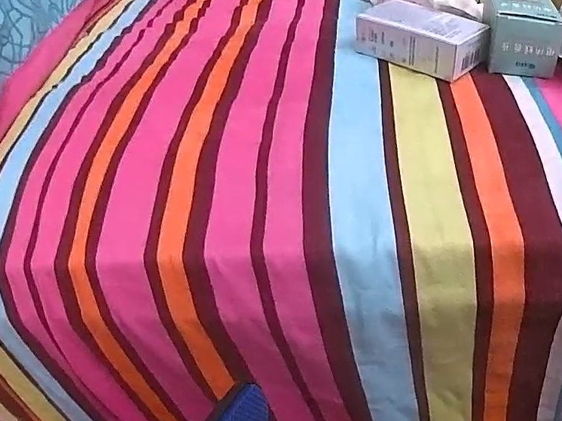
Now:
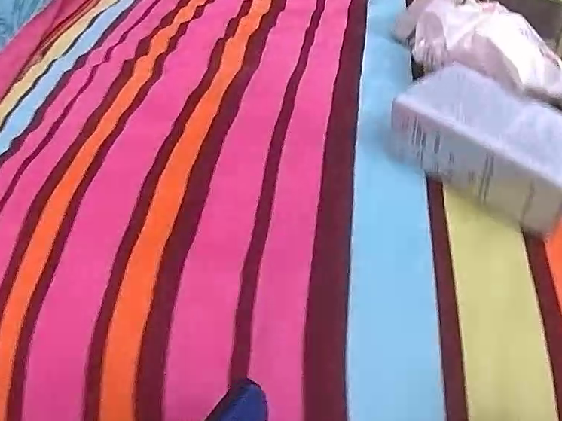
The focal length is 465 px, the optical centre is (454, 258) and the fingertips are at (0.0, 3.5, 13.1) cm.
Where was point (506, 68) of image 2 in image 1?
out of view
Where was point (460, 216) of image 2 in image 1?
[398, 76]
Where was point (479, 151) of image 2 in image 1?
[405, 35]
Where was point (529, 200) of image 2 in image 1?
[437, 56]
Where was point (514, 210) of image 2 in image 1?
[430, 66]
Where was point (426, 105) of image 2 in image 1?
[375, 16]
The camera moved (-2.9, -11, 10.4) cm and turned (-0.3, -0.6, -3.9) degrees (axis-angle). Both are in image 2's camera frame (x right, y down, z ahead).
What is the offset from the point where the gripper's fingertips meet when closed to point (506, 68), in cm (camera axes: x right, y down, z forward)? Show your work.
In image 1: out of view, so can't triangulate
Estimated depth ≈ 20.1 cm
Right of the camera ≈ 2.4 cm
Down from the camera ≈ -8.8 cm
From the fingertips = (right, down, depth) - fingertips = (2.4, -8.8, 20.1) - (0.0, 3.5, 13.1) = (2.4, -12.3, 7.0) cm
Would the fingertips close on that exact spot? no
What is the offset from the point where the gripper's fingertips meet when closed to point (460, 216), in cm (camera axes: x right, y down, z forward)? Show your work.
In image 1: (398, 76)
Lens distortion: too large to triangulate
Estimated depth ≈ 19.1 cm
Right of the camera = (x - centre x) · depth / focal length = (460 - 454) · 19.1 / 465 = 0.2 cm
Down from the camera = (y - centre y) · depth / focal length = (216 - 258) · 19.1 / 465 = -1.7 cm
From the fingertips = (right, down, depth) - fingertips = (0.2, -1.7, 19.1) - (0.0, 3.5, 13.1) = (0.2, -5.2, 6.0) cm
Would the fingertips close on that exact spot? no
